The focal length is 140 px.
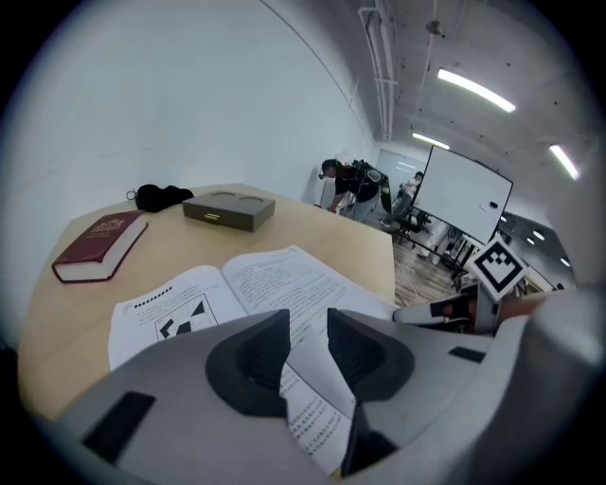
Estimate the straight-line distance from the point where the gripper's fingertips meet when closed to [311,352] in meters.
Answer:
0.071

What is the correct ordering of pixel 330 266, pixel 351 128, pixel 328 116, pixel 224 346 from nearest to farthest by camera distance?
pixel 224 346
pixel 330 266
pixel 328 116
pixel 351 128

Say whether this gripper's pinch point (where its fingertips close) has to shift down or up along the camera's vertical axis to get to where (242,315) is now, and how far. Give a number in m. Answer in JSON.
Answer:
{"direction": "down", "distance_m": 0.036}

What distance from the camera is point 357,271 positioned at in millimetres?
299

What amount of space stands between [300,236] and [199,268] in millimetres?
257

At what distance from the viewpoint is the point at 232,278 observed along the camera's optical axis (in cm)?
19.9

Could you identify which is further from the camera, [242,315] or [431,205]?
[431,205]

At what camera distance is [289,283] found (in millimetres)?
220

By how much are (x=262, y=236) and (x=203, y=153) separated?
71.5 centimetres

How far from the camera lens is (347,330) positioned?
0.074 metres

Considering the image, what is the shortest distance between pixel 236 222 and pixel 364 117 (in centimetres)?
374.7

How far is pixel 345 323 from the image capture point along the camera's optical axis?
77 millimetres

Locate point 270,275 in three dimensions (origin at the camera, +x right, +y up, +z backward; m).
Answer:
(-0.058, -0.056, -0.228)

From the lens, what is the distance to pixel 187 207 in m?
0.339

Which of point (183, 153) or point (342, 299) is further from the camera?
point (183, 153)

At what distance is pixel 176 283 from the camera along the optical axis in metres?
0.156

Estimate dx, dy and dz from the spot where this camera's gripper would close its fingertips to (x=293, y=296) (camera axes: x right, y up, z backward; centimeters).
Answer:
(-2.6, -2.6, -8.9)

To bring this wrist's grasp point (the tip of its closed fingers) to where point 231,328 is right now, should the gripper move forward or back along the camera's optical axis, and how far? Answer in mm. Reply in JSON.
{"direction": "back", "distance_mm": 45}

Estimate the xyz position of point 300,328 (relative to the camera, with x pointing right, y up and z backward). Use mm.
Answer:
(-6, -105, -157)

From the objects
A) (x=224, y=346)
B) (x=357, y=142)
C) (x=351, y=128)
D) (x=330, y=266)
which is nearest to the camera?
(x=224, y=346)

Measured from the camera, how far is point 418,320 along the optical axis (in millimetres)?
152

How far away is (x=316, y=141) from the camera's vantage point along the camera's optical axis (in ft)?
5.002

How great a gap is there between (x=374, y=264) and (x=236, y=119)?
3.484ft

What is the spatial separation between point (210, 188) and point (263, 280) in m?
0.732

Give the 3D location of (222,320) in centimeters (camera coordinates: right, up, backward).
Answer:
(-9.4, -9.1, -13.7)

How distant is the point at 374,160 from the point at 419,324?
5.838 meters

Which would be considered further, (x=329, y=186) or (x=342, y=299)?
(x=329, y=186)
